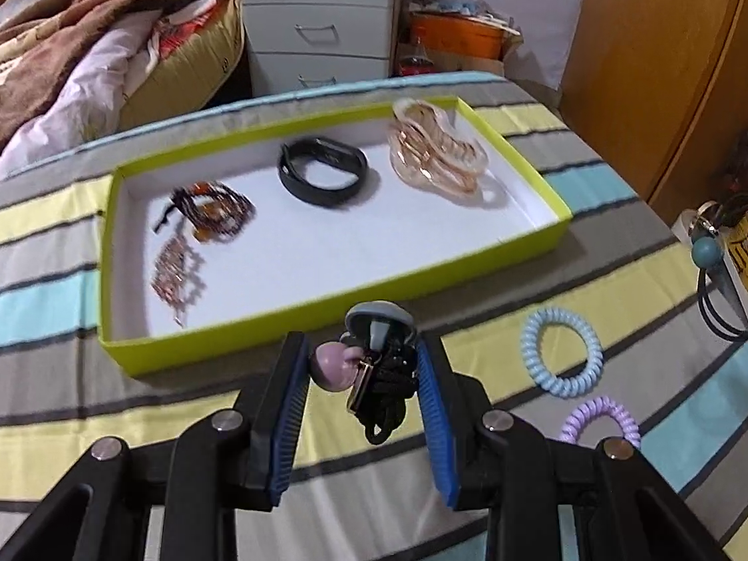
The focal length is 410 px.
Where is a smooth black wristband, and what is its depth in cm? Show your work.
Pixel: (341, 156)
Edge pixels: (280, 160), (364, 184)
Span in the image = sqrt((364 - 280)^2 + (184 - 160)^2) = 87 px
True span ≈ 6.2 cm
Distance from the camera = focal length * true span / span in the image = 410 * 6.2 / 87 = 29.2 cm
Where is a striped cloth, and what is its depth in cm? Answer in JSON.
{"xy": [360, 555], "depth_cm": 13.8}
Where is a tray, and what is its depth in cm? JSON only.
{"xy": [301, 263], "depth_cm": 24.1}
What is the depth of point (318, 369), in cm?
11.0
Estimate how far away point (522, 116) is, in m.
0.38
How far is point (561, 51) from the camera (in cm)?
126.2
